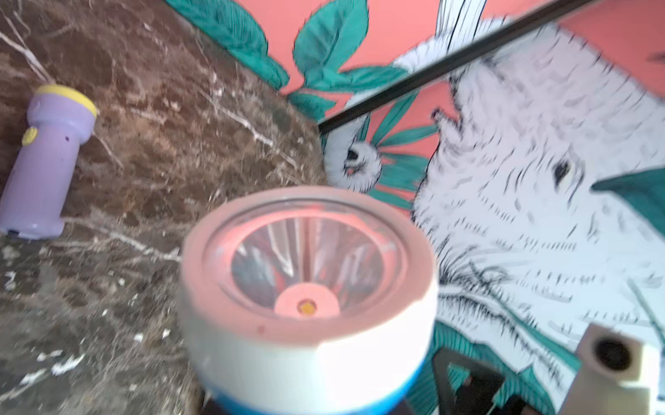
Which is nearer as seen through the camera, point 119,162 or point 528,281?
point 119,162

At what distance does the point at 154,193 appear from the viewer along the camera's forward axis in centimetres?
31.8

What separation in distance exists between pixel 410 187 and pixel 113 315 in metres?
0.662

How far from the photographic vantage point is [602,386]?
8.90 inches

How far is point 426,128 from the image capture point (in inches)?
29.88

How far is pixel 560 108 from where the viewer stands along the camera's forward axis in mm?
634

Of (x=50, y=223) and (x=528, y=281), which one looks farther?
(x=528, y=281)

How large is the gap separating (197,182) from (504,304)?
631 millimetres

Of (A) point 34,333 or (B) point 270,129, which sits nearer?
(A) point 34,333

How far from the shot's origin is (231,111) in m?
0.488

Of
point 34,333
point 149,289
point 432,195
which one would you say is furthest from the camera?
point 432,195

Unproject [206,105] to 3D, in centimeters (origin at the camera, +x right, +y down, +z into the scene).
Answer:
(-20.4, -15.4, 43.4)

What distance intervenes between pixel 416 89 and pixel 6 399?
0.868 m

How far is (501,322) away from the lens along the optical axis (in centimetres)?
62.1

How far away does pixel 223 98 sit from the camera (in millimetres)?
476

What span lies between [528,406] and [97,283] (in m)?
0.386

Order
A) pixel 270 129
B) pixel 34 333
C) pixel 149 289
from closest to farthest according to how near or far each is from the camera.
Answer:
pixel 34 333 < pixel 149 289 < pixel 270 129

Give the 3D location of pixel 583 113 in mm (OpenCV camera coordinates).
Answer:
(497, -177, 615)

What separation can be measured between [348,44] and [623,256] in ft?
2.112

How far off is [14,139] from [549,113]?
852 mm

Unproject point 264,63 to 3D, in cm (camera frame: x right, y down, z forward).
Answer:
(-15.6, -30.6, 62.2)

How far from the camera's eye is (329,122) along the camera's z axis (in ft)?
2.875

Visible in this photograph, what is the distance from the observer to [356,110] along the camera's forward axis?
0.844 meters
